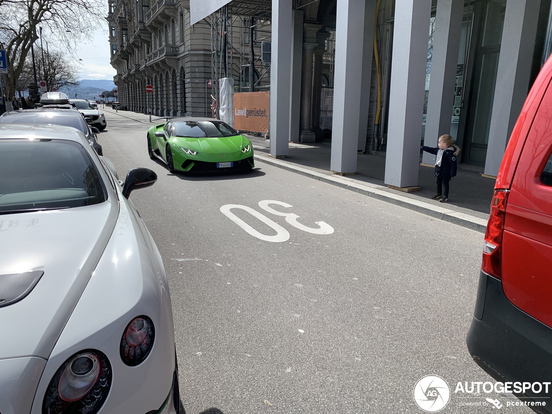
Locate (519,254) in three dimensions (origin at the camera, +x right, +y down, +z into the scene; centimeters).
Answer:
(126, 24, 220)

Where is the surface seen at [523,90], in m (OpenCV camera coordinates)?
(5.57, -2.63, 9.56)

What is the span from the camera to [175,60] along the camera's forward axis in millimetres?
40062

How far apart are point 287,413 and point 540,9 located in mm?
11023

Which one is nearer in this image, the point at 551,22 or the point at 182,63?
the point at 551,22

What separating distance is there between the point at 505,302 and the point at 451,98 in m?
10.3

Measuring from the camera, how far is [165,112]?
4562 centimetres

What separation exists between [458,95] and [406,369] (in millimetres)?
11162

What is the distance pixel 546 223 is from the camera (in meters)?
2.04

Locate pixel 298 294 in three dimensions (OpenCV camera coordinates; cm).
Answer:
(20, 80, 390)

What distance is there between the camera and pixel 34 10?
35000mm

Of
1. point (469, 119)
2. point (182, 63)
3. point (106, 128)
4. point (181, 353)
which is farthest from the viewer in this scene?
point (182, 63)

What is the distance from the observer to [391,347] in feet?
9.97

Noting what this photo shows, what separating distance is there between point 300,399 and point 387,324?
3.80 feet

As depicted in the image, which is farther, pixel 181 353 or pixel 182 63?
pixel 182 63

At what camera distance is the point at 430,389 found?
2602mm

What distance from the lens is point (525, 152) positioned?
87.4 inches

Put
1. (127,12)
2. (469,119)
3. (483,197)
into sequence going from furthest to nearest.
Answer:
(127,12) > (469,119) > (483,197)

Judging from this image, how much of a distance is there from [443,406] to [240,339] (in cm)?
141

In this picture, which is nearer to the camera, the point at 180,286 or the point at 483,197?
the point at 180,286

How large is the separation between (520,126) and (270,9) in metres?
18.2

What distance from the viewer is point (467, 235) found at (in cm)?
588

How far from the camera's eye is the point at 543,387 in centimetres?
211
